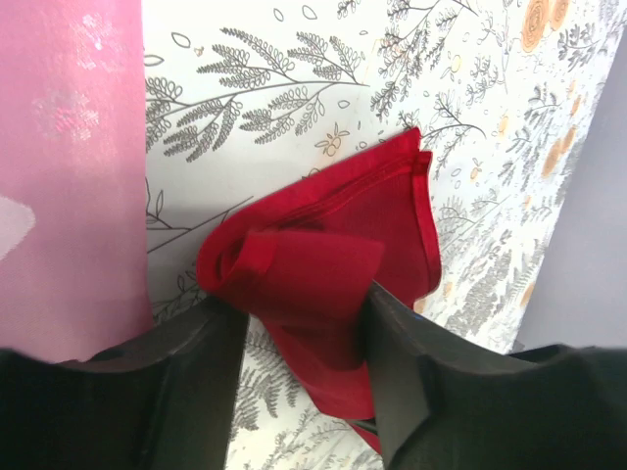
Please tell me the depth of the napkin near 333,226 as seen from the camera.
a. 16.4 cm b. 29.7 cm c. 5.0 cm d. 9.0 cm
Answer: a
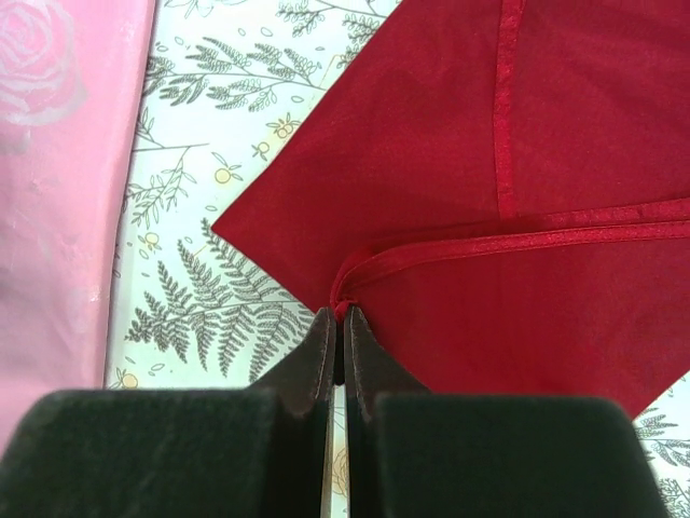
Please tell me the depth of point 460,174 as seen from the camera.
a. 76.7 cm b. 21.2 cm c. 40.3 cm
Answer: b
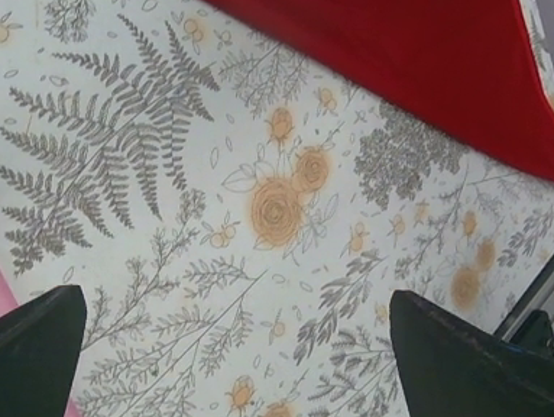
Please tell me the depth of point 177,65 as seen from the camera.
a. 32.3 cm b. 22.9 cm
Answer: a
